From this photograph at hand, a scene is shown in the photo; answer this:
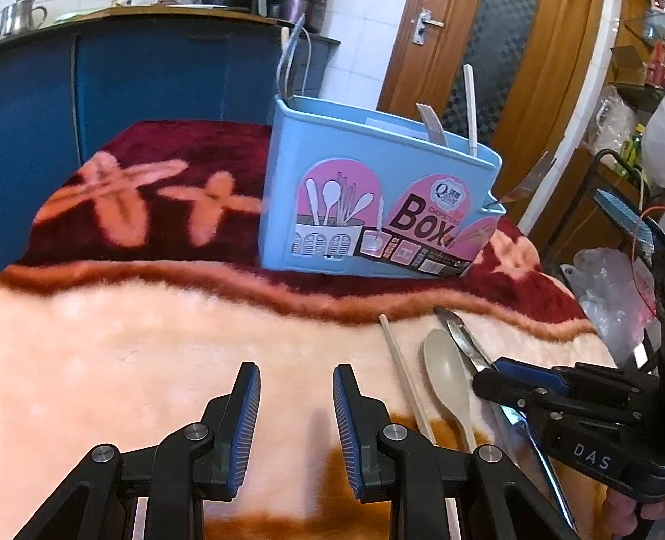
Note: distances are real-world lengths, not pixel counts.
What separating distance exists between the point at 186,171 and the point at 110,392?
0.236m

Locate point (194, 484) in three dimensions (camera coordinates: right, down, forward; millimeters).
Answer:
(-31, 50, 56)

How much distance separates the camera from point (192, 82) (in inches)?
25.35

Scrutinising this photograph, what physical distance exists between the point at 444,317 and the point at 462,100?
1.335m

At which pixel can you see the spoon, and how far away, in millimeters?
[447, 375], 173 millimeters

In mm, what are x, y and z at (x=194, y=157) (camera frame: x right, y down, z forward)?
(-148, -126, 308)

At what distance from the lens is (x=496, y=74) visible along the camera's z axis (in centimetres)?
104.8

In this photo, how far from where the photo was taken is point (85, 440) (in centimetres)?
9.3

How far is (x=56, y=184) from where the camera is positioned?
418mm

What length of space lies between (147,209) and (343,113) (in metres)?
0.171

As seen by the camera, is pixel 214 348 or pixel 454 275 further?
pixel 454 275

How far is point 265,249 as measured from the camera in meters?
0.212

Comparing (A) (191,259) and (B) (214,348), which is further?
(A) (191,259)

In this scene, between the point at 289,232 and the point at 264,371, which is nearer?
the point at 264,371

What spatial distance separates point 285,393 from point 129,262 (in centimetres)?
13.1

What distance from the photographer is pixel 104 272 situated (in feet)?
0.533

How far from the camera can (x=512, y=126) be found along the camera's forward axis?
1.160 metres

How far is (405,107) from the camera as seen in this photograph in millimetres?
1255

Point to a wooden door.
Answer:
(500,44)
